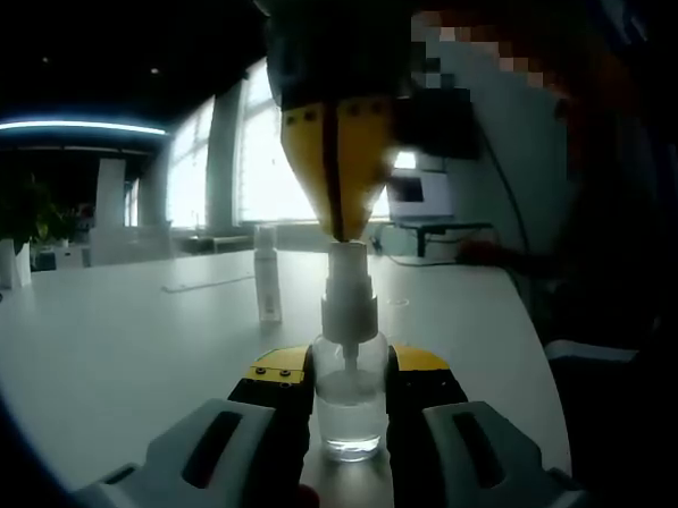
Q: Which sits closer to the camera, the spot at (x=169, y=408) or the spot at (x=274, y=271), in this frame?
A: The spot at (x=169, y=408)
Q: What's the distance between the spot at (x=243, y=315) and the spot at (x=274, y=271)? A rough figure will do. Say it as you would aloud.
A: Nine centimetres
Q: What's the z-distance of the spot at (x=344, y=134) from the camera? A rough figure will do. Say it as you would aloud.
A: Seven centimetres
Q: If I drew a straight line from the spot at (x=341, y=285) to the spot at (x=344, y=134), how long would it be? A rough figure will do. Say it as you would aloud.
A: Five centimetres
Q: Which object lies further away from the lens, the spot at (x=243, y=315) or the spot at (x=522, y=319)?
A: The spot at (x=243, y=315)
